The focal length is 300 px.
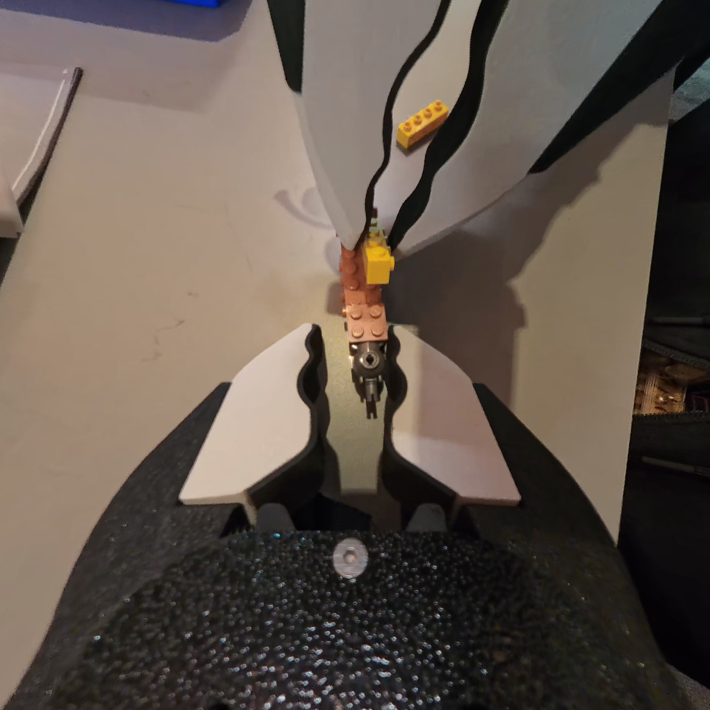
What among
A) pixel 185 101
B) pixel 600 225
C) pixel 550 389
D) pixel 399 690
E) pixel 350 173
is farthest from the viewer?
pixel 185 101

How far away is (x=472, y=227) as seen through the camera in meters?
0.17

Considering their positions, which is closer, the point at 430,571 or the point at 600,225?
the point at 430,571

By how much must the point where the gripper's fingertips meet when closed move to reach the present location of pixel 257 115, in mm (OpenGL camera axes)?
(-60, 138, -43)

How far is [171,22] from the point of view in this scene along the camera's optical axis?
205mm

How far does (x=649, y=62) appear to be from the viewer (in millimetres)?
61

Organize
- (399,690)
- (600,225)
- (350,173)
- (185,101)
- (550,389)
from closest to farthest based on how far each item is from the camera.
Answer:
(399,690) → (350,173) → (550,389) → (600,225) → (185,101)

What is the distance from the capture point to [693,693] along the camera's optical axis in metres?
0.18

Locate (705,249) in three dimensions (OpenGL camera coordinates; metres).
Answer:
(0.188, 0.057, -0.160)

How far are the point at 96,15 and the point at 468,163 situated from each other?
30.4 cm

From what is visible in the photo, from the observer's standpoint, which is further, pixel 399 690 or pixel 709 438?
pixel 709 438

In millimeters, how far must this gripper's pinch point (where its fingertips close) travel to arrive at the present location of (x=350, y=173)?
69

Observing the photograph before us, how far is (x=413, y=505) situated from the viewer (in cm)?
7.2

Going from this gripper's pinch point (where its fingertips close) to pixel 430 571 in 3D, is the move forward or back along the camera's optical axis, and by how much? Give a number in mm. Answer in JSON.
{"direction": "back", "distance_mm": 95}

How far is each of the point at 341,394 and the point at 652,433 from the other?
17.5 centimetres

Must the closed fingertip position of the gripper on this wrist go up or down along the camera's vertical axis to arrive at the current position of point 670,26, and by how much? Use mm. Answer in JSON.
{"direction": "up", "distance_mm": 51}

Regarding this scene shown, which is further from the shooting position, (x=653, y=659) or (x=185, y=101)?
(x=185, y=101)

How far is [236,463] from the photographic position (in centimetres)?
6.8

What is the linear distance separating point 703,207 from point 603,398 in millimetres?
129

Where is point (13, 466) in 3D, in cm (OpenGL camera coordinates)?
(-15.6, -5.1, -13.5)

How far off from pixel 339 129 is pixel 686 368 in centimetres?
22.0

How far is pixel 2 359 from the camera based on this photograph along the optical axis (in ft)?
0.48

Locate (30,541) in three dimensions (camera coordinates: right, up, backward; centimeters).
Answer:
(-14.0, -8.0, -12.8)

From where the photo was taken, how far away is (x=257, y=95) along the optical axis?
0.19 m

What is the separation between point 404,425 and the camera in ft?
0.26

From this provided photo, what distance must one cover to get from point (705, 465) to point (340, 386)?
0.18 meters

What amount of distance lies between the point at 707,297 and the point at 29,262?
1.182 ft
